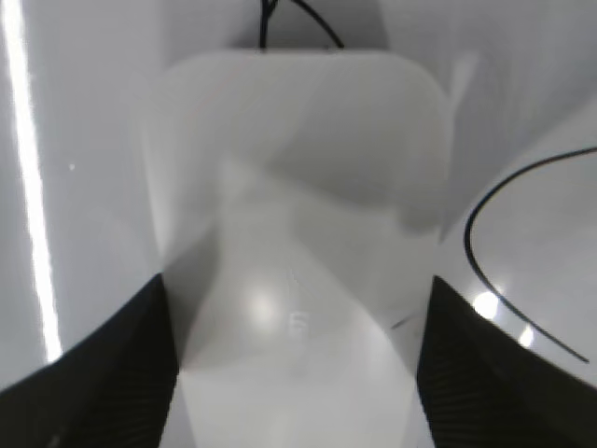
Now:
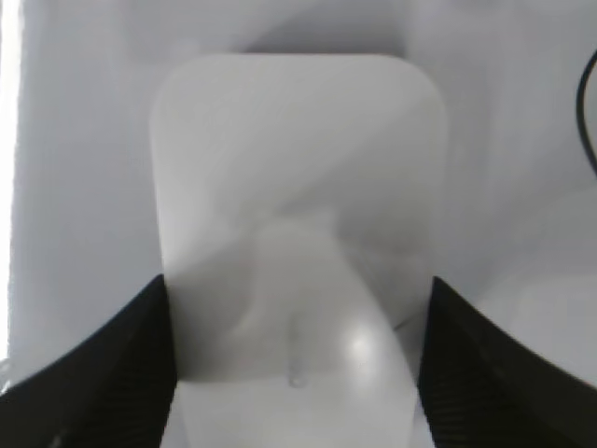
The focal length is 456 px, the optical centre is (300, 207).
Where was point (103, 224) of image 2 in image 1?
hidden
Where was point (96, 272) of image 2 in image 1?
hidden
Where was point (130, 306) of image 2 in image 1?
on the gripper
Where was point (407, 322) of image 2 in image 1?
moved
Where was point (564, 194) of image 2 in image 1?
hidden
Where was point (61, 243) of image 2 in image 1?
hidden
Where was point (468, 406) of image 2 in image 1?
on the gripper
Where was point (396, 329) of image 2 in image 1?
moved
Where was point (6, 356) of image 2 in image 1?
out of view
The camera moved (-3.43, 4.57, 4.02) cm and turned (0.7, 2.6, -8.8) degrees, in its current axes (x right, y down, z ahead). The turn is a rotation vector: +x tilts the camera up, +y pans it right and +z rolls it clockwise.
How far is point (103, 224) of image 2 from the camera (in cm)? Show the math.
Same point in image 1: hidden, so can't triangulate
Depth ~ 12.8 cm
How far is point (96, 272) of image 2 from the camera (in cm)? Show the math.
Same point in image 1: hidden, so can't triangulate
Depth ~ 13.6 cm
